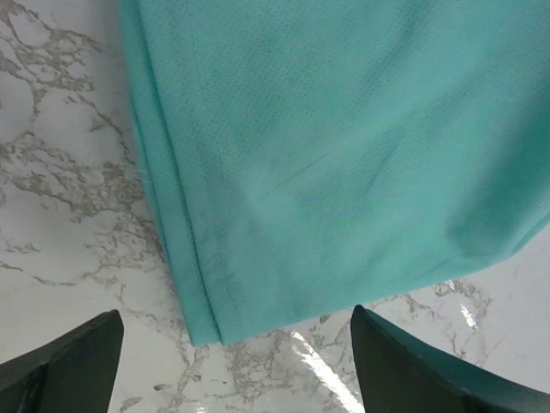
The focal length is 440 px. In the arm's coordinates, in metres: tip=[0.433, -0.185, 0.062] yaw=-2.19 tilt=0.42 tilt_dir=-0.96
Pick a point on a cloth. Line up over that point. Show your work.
Cloth: pixel (344, 151)
Where the gripper would land: (221, 264)
Error right in the picture ~ 0.049 m
Error up in the picture ~ 0.046 m
Picture right, in the arm's axes = (cos(yaw), sin(yaw)) = (cos(-2.19), sin(-2.19)) = (-0.580, -0.814)
Picture up, in the arm's axes = (-sin(yaw), cos(yaw)) = (0.814, -0.580)
Move = error right * picture right + error up * picture up = 0.049 * (-0.580, -0.814) + 0.046 * (0.814, -0.580) = (0.009, -0.067) m
Target = tip + move = (0.433, -0.185) + (0.009, -0.067) = (0.442, -0.252) m
Distance to move = sqrt(0.009**2 + (-0.067)**2) = 0.068 m
Lined up to begin with (within 0.02 m)? 0.068 >= 0.02, so no
